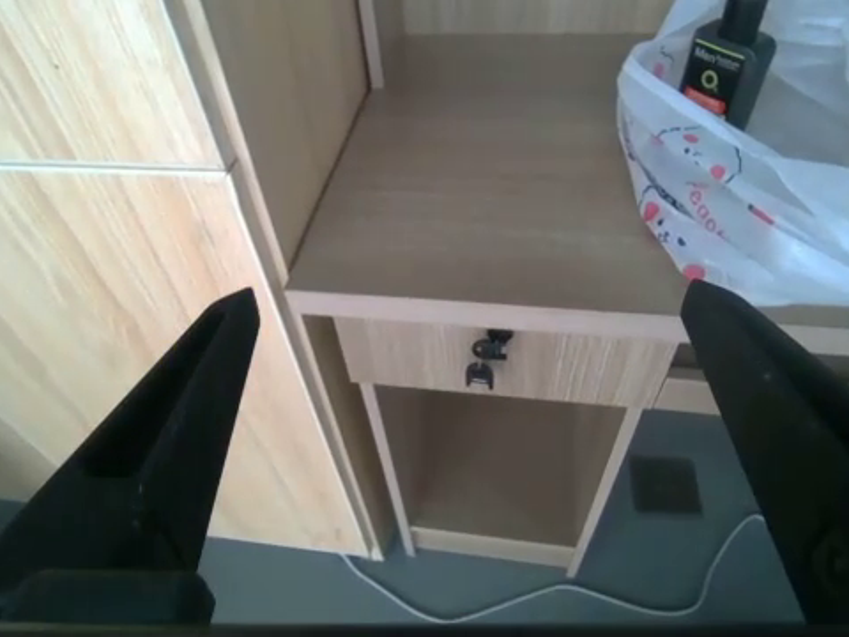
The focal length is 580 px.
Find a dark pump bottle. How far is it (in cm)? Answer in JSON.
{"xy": [734, 46], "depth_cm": 48.4}
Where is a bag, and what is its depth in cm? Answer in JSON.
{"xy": [812, 209], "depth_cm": 35.8}
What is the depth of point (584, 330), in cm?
45.3
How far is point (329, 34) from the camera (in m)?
0.528
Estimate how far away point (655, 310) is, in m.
0.436
